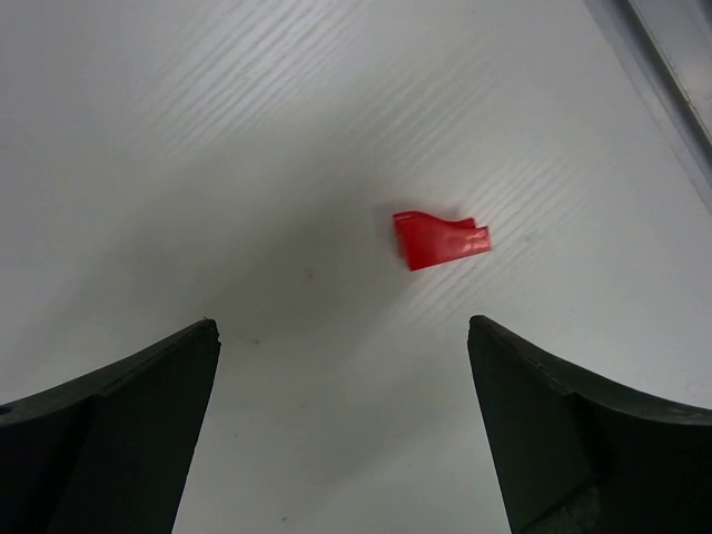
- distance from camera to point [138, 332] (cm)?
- 17.9 centimeters, roughly.
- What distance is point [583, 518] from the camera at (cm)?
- It's roughly 7.5 centimeters from the lens.
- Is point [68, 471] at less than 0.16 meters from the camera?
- Yes.
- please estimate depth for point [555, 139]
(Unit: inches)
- That's 6.8 inches.
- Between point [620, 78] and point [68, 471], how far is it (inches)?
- About 8.1 inches, straight-line.
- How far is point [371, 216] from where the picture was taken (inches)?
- That's 6.8 inches.
